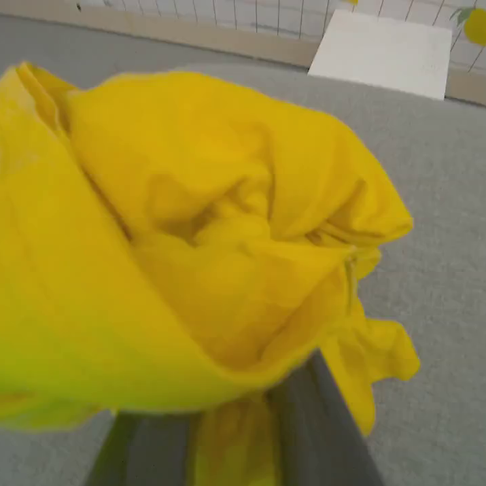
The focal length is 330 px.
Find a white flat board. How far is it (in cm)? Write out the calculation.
Position in the image: (378, 51)
Opposite edges: (322, 38), (449, 63)
Apparent size = √((449 - 322)² + (63 - 38)²) = 129 px
True size ≈ 21.7 cm
Depth = focal length × true size / apparent size = 330 × 21.7 / 129 = 55.5 cm
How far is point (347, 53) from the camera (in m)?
0.578
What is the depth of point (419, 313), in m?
0.154
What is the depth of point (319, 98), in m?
0.235
